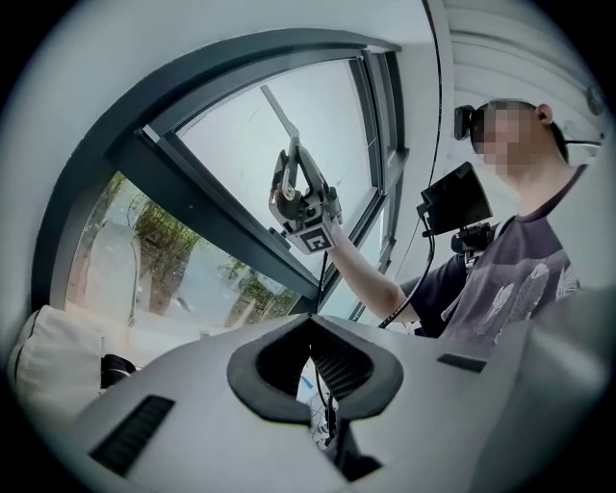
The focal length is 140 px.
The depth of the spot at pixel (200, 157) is 9.2 in.
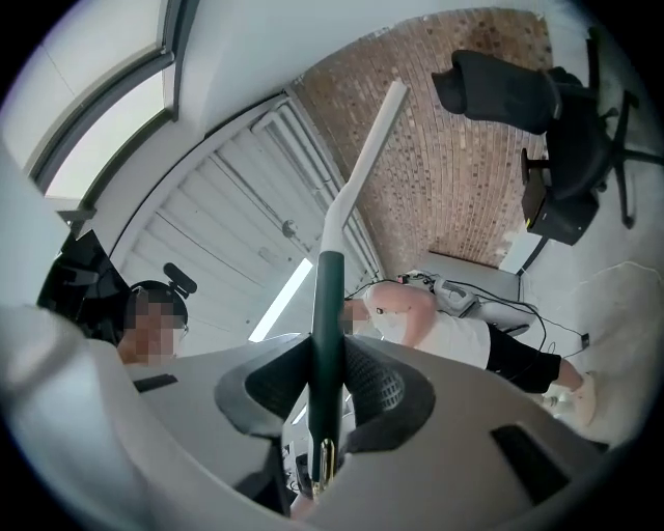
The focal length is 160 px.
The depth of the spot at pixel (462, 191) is 48.0 in.
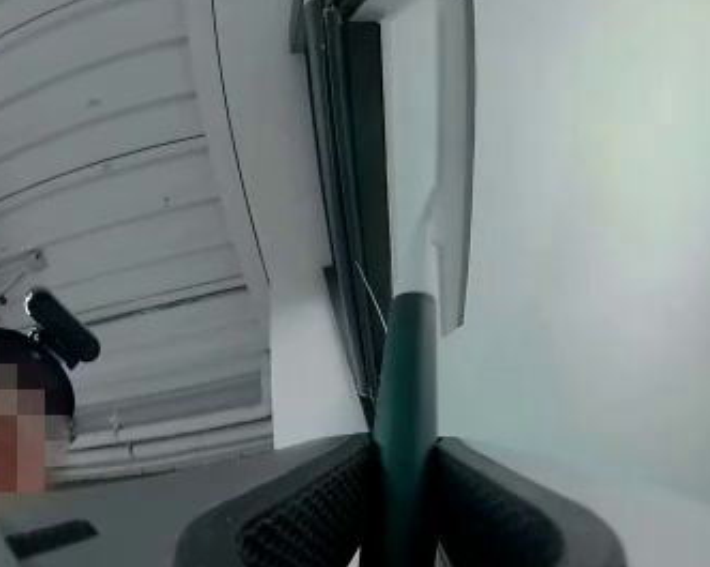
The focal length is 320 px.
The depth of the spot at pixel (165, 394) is 79.0 in.
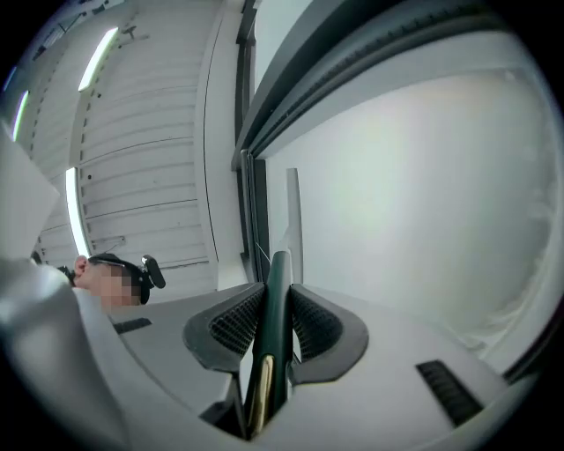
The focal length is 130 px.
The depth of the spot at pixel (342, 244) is 9.6 in.
